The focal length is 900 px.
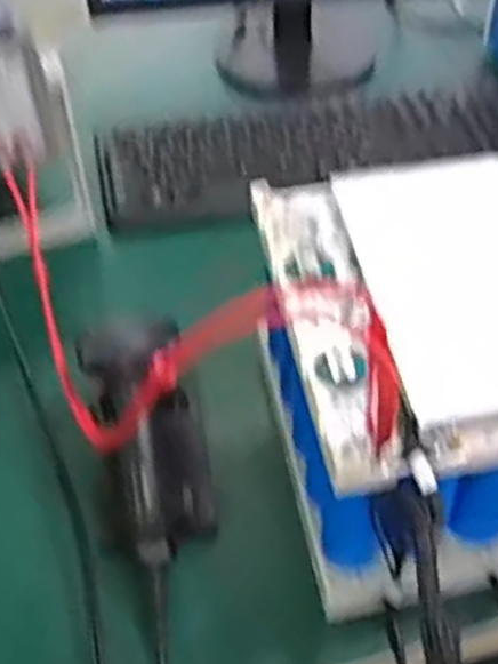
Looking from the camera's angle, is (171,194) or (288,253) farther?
(171,194)

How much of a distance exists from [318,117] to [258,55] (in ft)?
0.657

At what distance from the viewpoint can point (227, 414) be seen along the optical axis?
68.1cm

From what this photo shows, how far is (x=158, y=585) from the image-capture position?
1.825ft

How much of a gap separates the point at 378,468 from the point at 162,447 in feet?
0.572

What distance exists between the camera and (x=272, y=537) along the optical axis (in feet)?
2.040

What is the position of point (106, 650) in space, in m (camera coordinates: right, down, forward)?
(-0.085, 0.192, 0.549)

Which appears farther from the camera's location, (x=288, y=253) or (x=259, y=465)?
(x=259, y=465)

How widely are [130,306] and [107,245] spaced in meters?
0.065

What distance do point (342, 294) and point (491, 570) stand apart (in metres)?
0.205

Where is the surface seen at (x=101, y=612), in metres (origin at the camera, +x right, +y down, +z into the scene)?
(-0.092, 0.174, 0.568)

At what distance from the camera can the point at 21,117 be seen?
0.714 metres

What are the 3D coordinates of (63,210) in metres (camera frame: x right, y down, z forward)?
(-0.158, -0.104, 0.784)

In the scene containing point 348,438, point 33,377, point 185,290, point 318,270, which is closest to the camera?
point 348,438

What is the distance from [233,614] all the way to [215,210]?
1.252 ft

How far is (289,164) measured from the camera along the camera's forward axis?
2.803 ft

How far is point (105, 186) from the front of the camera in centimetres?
83.8

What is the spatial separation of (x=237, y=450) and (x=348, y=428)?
20.0 centimetres

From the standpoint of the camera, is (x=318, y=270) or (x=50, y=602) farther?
(x=50, y=602)

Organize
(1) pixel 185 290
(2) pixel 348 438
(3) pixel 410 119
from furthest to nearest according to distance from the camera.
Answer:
(3) pixel 410 119 > (1) pixel 185 290 > (2) pixel 348 438

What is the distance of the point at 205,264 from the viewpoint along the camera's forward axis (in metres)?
0.813

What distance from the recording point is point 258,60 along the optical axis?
1.057 meters

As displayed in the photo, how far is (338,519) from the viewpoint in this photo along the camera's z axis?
564 millimetres
